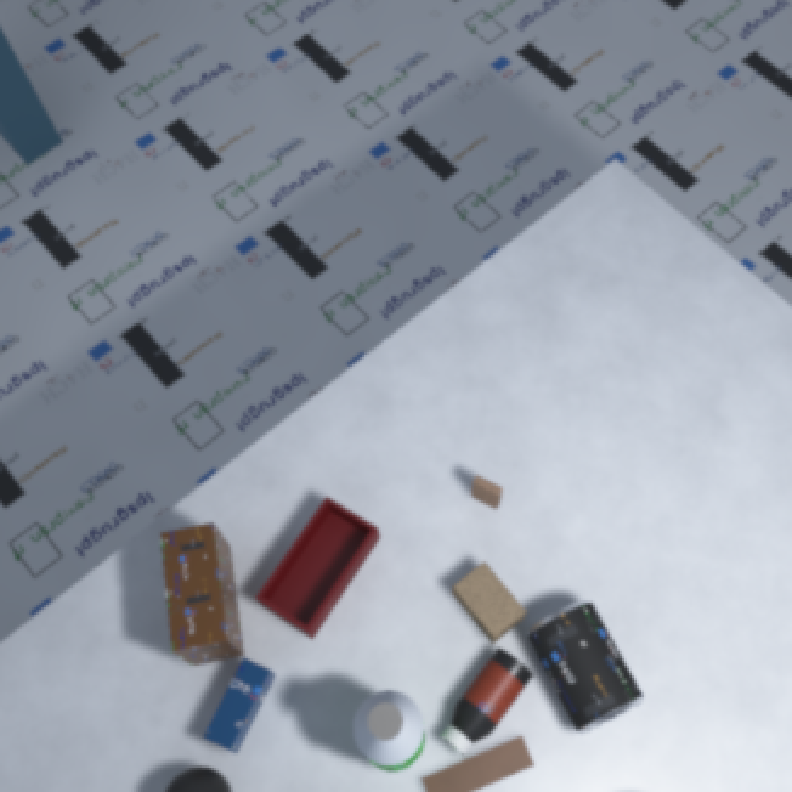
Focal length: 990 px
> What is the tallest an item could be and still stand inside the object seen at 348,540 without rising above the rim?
1.3 in
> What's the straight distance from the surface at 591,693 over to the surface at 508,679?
3.2 in
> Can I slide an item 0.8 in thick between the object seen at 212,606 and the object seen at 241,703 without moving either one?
no
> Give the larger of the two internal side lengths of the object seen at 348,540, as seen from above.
4.7 in
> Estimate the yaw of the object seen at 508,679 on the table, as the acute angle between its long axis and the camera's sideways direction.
51°
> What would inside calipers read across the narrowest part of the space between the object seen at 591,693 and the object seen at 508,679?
0.5 in
